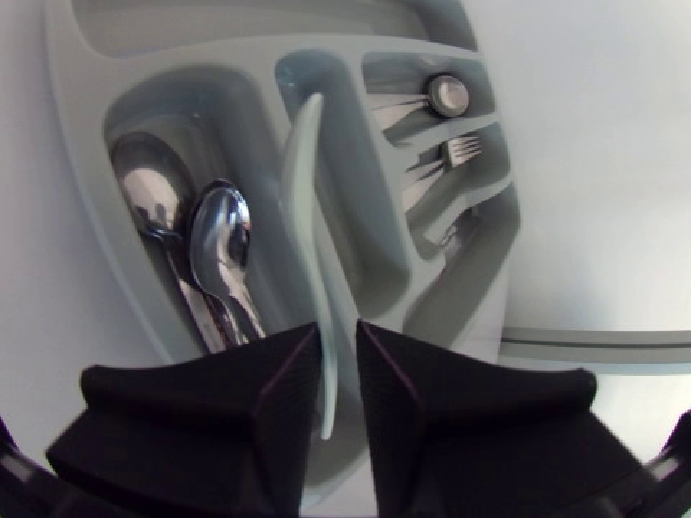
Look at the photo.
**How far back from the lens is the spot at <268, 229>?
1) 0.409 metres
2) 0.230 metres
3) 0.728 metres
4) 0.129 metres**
4

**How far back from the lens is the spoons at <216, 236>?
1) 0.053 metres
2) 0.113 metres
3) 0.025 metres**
2

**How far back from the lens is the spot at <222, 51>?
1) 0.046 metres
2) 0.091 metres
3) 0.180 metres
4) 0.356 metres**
2

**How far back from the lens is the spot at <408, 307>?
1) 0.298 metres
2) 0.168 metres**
2

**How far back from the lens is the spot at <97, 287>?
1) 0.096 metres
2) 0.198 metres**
1

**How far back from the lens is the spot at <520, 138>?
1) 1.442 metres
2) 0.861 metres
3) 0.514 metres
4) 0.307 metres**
3

